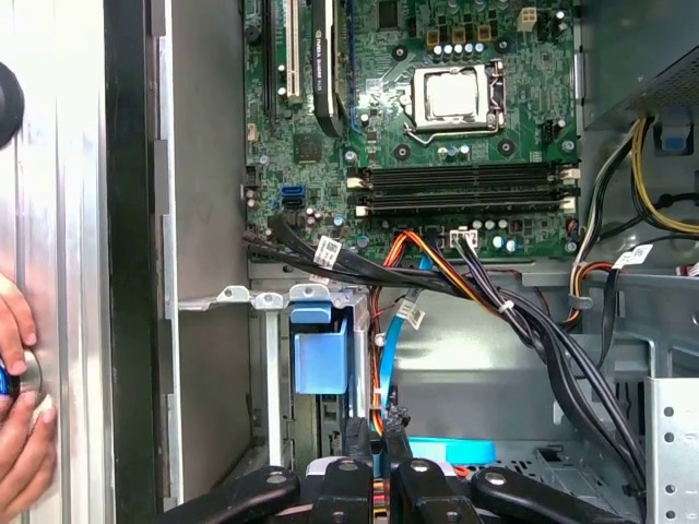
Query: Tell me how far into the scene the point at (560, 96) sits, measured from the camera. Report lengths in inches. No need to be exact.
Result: 12
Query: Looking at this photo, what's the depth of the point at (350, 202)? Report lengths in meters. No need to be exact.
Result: 0.32
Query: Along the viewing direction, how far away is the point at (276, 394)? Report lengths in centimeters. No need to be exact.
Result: 19
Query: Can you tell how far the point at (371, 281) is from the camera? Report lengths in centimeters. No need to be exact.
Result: 27
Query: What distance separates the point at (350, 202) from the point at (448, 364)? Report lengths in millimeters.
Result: 145
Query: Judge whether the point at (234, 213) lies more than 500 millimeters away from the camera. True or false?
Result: false
